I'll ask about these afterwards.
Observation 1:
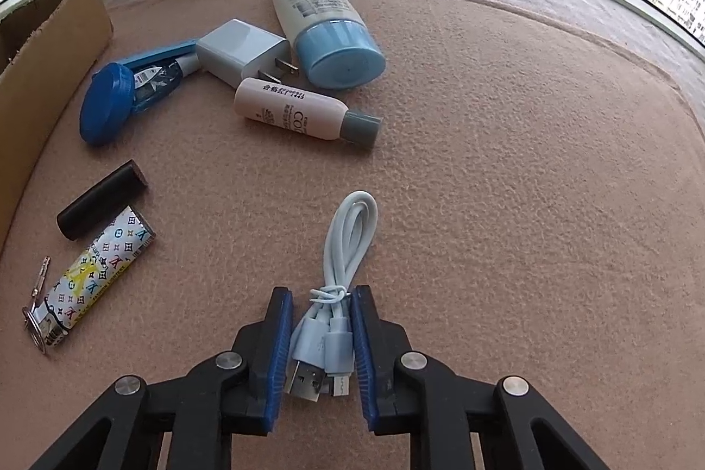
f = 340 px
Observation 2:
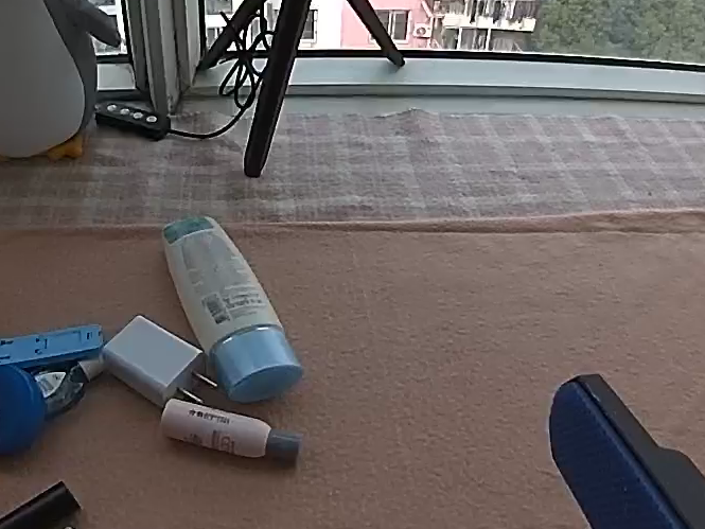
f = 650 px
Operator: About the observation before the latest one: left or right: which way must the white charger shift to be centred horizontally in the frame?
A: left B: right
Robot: B
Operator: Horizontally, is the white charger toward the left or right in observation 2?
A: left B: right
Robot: A
